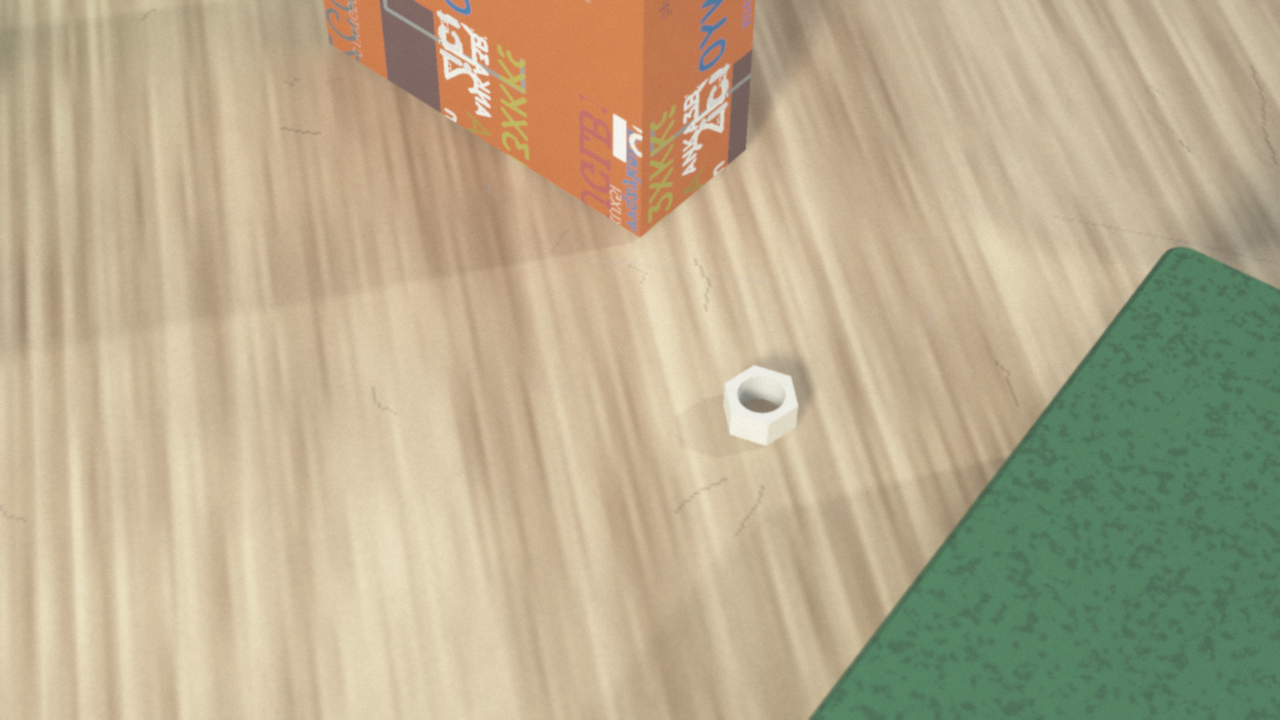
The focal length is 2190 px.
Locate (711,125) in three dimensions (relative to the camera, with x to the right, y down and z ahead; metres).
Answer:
(0.011, -0.036, 0.337)

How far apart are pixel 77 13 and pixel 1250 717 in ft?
0.761

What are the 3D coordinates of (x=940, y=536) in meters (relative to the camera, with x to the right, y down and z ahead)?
(0.042, 0.024, 0.302)

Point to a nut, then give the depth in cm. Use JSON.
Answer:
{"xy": [765, 389], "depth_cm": 31.6}

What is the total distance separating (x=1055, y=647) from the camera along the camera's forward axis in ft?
0.801

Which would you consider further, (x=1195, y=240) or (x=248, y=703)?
(x=1195, y=240)

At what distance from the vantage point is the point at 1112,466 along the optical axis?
26.1cm

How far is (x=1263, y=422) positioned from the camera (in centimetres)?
26.6

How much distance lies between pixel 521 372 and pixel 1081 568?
100 millimetres

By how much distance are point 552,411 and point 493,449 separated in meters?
0.011

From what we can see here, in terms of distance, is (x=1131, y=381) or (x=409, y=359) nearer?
(x=1131, y=381)

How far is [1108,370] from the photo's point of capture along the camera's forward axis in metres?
0.271

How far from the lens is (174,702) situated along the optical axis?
283 millimetres

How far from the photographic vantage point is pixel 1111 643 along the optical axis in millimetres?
245

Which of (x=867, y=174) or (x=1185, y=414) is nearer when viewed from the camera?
(x=1185, y=414)

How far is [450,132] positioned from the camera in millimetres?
354

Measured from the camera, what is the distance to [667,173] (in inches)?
13.14

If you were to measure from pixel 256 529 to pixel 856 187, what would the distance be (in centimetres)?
11.0
